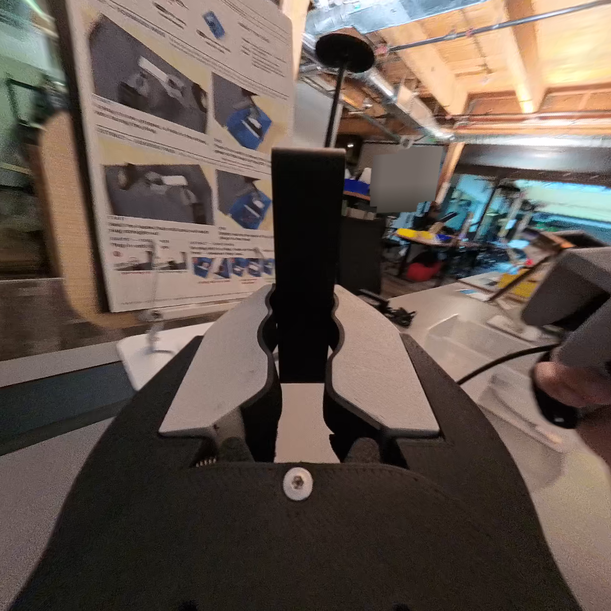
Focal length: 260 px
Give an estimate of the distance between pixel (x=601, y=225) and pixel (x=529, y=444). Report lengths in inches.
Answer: 278.3
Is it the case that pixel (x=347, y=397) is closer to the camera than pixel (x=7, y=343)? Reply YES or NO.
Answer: YES
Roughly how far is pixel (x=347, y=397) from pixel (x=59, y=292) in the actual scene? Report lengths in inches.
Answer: 102.8
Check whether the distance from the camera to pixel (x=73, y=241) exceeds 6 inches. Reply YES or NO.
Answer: YES
